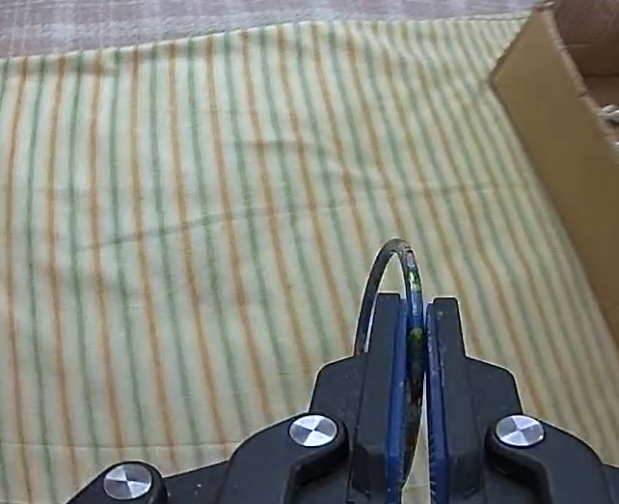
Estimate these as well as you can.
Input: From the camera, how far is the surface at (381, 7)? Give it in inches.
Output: 12.8 in
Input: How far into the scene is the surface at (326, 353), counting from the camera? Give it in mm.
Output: 229 mm
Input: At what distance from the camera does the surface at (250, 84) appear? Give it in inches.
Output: 10.9 in
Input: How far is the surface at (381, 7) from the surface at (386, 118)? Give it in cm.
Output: 8.6 cm
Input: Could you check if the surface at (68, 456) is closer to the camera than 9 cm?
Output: no
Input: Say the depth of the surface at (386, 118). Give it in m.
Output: 0.286 m
